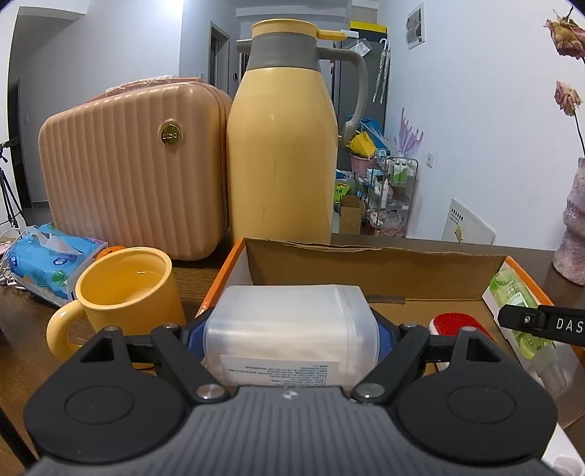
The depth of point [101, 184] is 290 mm.
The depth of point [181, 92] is 246 mm.
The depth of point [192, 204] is 305 mm.
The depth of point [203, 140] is 277 mm.
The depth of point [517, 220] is 755 mm.
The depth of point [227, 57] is 3180 mm.
